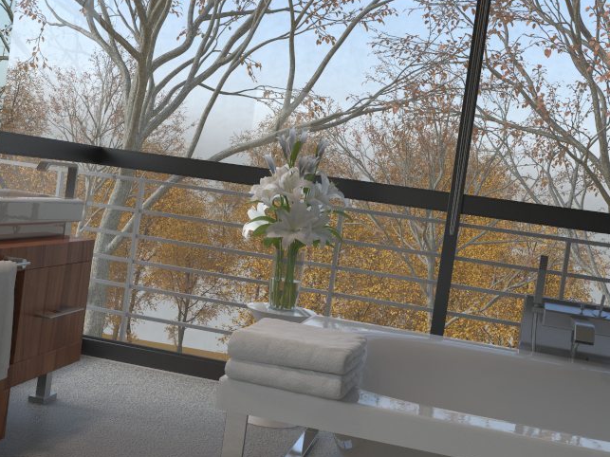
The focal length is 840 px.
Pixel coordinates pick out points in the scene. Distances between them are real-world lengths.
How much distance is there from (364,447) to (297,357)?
47cm

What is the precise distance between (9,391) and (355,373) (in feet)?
4.08

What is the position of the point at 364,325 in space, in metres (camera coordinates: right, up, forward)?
(0.24, -0.39, 3.37)

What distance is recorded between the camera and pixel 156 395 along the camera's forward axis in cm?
377

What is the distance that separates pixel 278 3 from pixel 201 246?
295cm

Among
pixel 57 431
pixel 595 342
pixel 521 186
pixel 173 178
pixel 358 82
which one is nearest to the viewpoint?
pixel 57 431

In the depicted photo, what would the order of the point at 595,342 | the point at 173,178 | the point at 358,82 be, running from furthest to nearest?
the point at 173,178
the point at 358,82
the point at 595,342

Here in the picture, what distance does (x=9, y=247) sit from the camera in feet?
8.67

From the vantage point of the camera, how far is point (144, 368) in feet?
13.9

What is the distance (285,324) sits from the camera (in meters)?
2.38

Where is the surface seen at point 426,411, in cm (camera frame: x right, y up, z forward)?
(31, -46, 215)

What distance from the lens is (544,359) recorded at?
126 inches

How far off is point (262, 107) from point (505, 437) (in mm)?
4481

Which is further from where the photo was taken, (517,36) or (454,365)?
(517,36)

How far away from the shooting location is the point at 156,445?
311 cm

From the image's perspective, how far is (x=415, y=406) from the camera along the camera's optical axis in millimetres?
2185

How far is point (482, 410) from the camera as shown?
313 centimetres

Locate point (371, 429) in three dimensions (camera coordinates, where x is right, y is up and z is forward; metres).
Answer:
(0.16, -0.50, 2.12)

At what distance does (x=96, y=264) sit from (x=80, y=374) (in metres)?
13.6

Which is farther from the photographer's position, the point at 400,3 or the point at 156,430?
the point at 400,3

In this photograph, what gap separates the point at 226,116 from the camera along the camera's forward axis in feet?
21.1

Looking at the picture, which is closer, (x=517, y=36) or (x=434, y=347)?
(x=434, y=347)

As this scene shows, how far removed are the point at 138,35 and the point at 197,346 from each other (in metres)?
14.1
